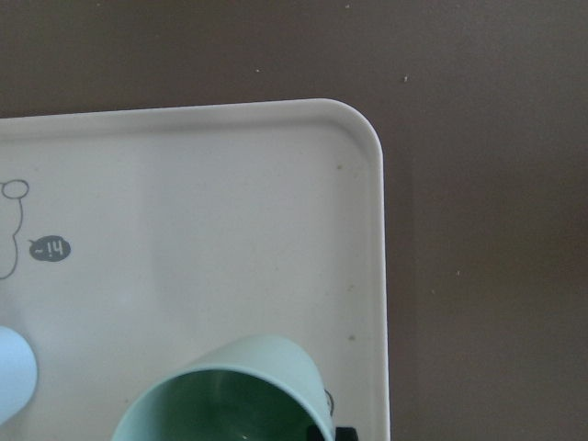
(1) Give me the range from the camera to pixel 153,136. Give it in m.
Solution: Approximately 0.255 meters.
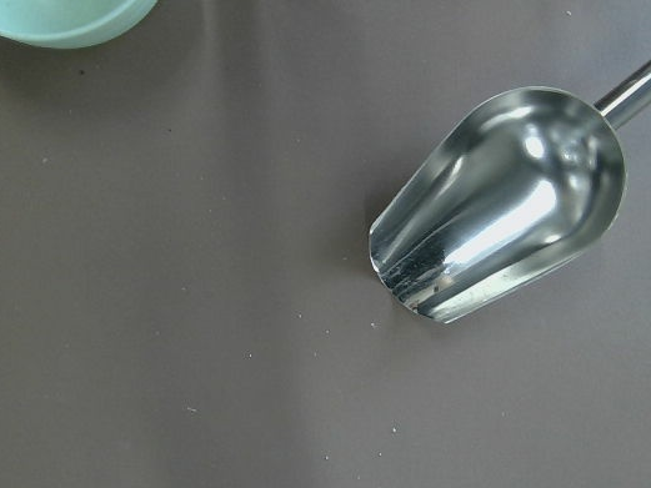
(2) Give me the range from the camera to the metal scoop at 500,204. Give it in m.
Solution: Approximately 0.320 meters.
